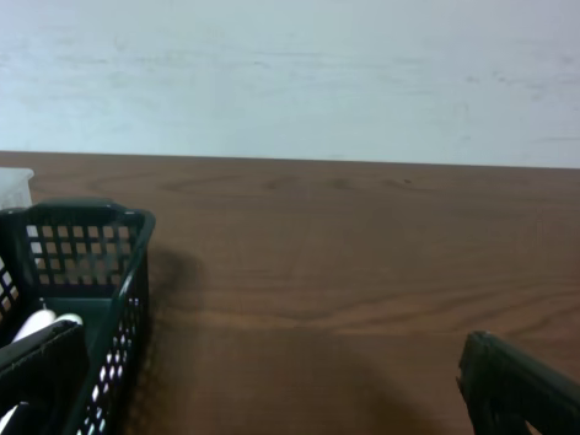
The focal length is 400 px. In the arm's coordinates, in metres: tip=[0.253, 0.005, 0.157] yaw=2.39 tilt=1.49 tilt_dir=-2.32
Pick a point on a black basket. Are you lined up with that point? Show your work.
Black basket: pixel (54, 252)
Going straight down, the gripper lands: below the image
Gap right in the image ≈ -0.181 m
Gap up in the image ≈ 0.201 m
Image right, in the arm's axes = (cos(yaw), sin(yaw)) = (cos(2.39), sin(2.39)) = (-0.731, 0.683)
Image up, in the arm's axes = (-sin(yaw), cos(yaw)) = (-0.683, -0.731)
Move = gap right · image right + gap up · image up = -0.181 · (-0.731, 0.683) + 0.201 · (-0.683, -0.731) = (-0.005, -0.271) m
Goal = tip + move = (0.253, 0.005) + (-0.005, -0.271) = (0.248, -0.266) m
Distance to move = √((-0.005)² + (-0.271)²) = 0.271 m
Lined up (within 0.02 m)? 0.271 ≥ 0.02, so no
